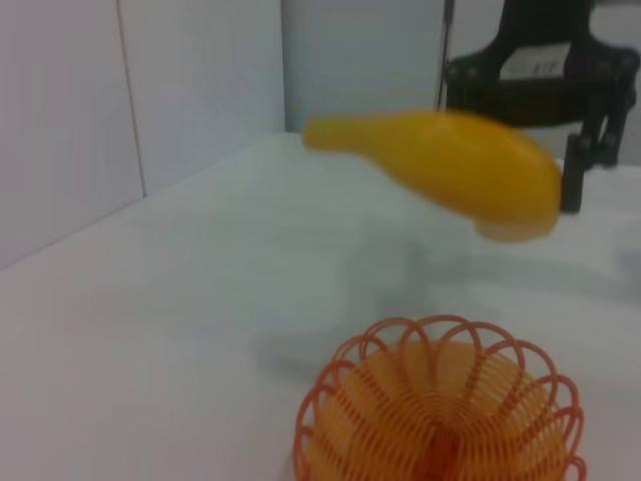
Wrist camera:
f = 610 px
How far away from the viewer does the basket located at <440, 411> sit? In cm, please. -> 33.5 centimetres
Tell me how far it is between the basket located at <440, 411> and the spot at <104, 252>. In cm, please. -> 36.3 centimetres
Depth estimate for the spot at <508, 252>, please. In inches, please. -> 22.2 inches
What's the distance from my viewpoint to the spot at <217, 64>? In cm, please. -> 79.7 centimetres
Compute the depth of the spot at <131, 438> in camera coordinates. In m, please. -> 0.344 metres
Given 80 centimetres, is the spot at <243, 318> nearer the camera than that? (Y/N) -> Y
